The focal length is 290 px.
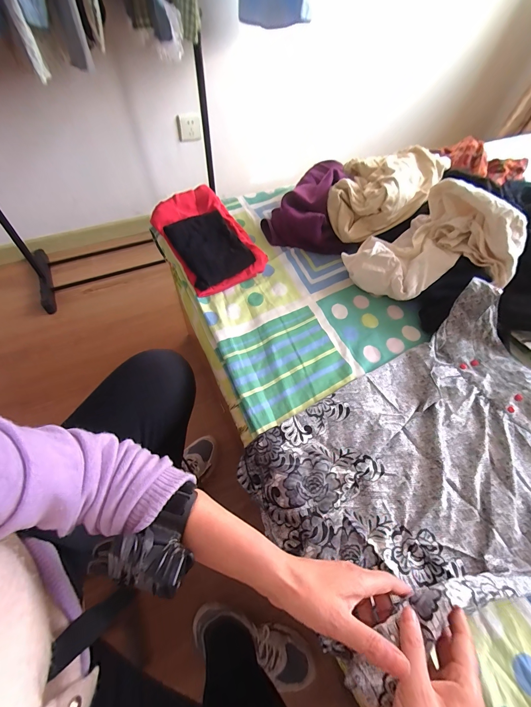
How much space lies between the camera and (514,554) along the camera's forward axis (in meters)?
0.380

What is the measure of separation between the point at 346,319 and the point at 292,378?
18.0cm

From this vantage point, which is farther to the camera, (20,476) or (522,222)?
(522,222)

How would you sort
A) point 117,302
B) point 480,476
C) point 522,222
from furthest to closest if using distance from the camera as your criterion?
point 117,302 > point 522,222 > point 480,476

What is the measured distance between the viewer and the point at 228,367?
1.688 ft

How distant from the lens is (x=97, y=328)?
3.690ft

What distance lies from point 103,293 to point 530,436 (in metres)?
1.410

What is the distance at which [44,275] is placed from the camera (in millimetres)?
1228

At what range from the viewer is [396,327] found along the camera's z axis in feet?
1.924

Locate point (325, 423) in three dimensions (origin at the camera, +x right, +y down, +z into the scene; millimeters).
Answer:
(94, 110, 463)

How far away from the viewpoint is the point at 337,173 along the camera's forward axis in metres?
0.671

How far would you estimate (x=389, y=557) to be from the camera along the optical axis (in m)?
0.368

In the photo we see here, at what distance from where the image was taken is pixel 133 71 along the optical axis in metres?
0.811

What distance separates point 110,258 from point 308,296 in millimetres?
1122

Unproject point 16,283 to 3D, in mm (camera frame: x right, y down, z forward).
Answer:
(-1046, -295, 1237)

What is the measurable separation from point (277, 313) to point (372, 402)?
0.242 m

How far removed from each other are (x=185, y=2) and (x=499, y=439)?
3.724 ft

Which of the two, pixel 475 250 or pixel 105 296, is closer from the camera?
pixel 475 250

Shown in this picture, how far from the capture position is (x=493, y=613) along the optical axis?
35.0 cm

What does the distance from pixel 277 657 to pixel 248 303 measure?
721 mm

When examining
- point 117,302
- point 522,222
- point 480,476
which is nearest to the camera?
point 480,476

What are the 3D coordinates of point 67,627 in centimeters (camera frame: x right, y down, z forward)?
(-22.3, 30.9, 33.1)

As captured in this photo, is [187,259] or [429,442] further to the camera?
[187,259]
